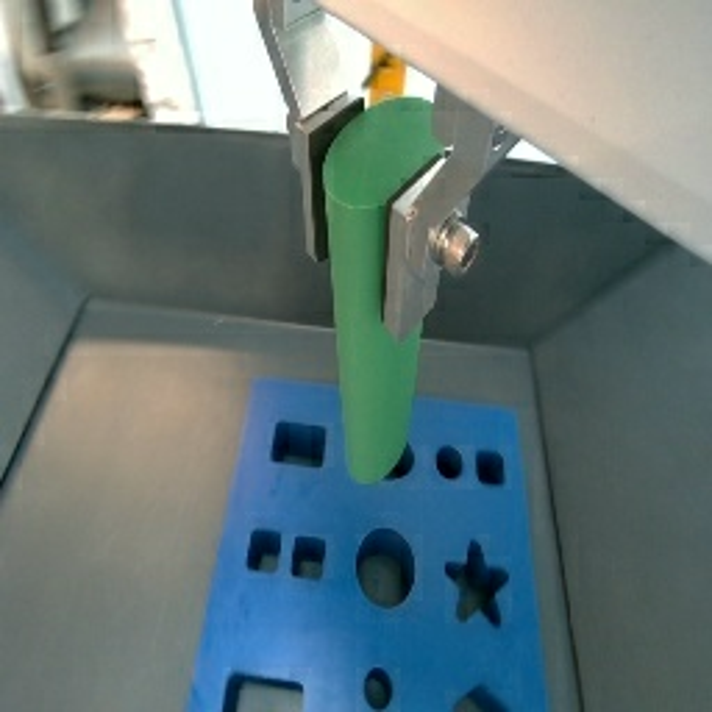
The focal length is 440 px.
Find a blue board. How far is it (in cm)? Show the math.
Pixel: (415, 591)
Edges: (221, 546), (529, 546)
Size in the image = 529 - 221 = 308 px
Real size ≈ 22.9 cm
Depth = focal length × real size / size in the image = 440 × 22.9 / 308 = 32.7 cm
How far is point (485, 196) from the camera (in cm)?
38.3
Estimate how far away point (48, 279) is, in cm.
44.8
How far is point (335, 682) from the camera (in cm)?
28.1
